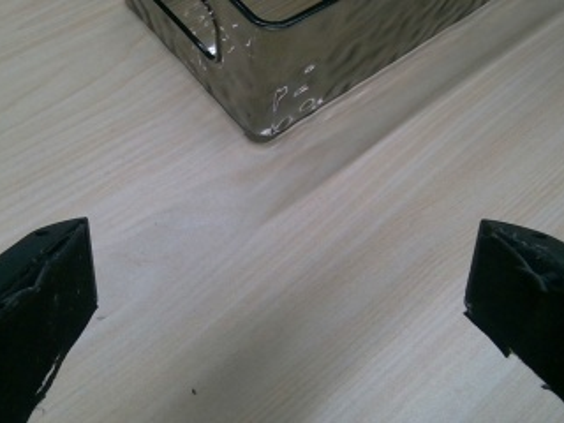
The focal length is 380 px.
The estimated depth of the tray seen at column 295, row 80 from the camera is 7.1 inches.
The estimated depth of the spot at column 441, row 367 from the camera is 6.7 inches.
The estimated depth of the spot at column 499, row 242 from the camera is 3.2 inches.
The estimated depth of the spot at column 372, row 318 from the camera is 6.9 inches.
